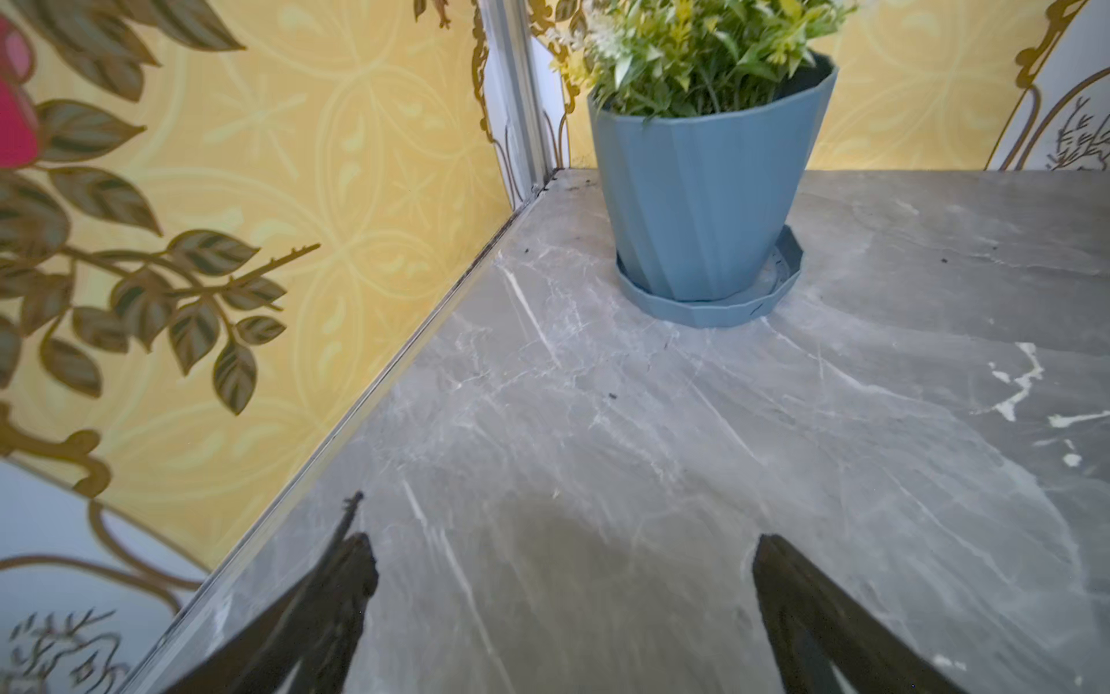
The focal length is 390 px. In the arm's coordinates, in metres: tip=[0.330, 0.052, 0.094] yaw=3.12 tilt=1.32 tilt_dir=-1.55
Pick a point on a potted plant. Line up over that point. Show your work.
Potted plant: pixel (702, 180)
Going straight down, the gripper lands at: (591, 651)
Error right in the image ≈ 0.078 m
Error up in the image ≈ 0.163 m
Image right, in the arm's axes = (cos(yaw), sin(yaw)) = (cos(3.12), sin(3.12)) = (-1.000, 0.022)
Image up, in the arm's axes = (-sin(yaw), cos(yaw)) = (-0.022, -1.000)
Move = error right × image right + error up × image up = 0.078 × (-1.000, 0.022) + 0.163 × (-0.022, -1.000) = (-0.082, -0.161) m
Target = tip + move = (0.330, 0.052) + (-0.082, -0.161) = (0.248, -0.109) m
Length of the move = √((-0.082)² + (-0.161)²) = 0.181 m
Already lined up (within 0.02 m)? 0.181 ≥ 0.02, so no
